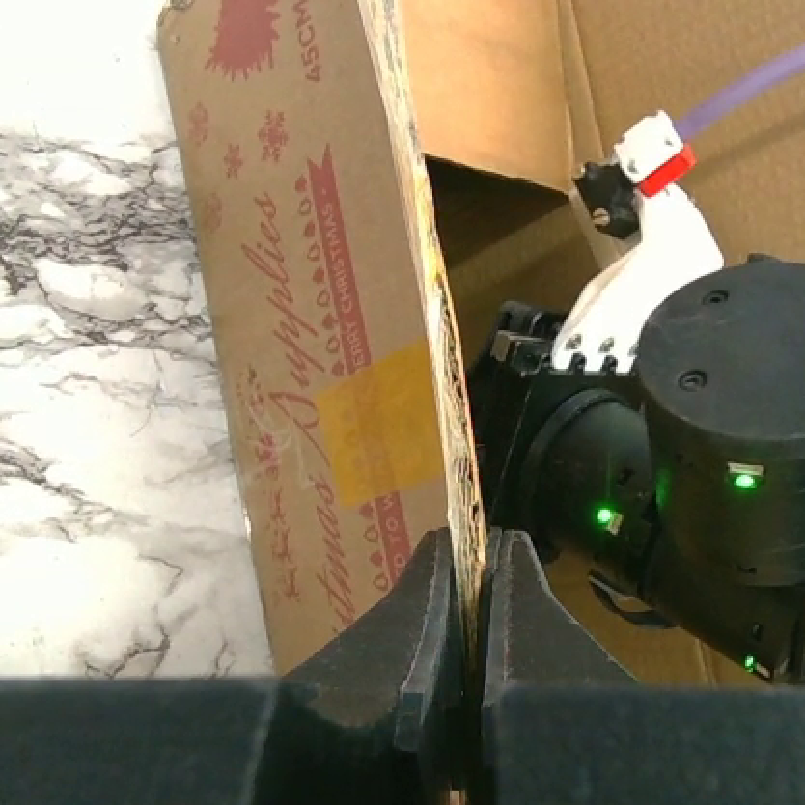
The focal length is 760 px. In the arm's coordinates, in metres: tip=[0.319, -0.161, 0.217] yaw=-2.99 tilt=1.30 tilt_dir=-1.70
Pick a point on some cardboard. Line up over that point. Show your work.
Cardboard: pixel (358, 255)
Going straight down, the gripper lands at: (132, 621)
Error right in the image ~ 0.008 m
Error up in the image ~ 0.102 m
Image right, in the arm's axes = (cos(yaw), sin(yaw)) = (cos(-2.99), sin(-2.99)) = (-0.989, -0.151)
Image up, in the arm's axes = (-sin(yaw), cos(yaw)) = (0.151, -0.989)
Move = error right * image right + error up * image up = 0.008 * (-0.989, -0.151) + 0.102 * (0.151, -0.989) = (0.007, -0.102) m
Goal = tip + move = (0.319, -0.161) + (0.007, -0.102) = (0.326, -0.263) m
Length of the move = sqrt(0.007**2 + (-0.102)**2) = 0.102 m
Lined up before the move (within 0.02 m)? 0.102 >= 0.02, so no
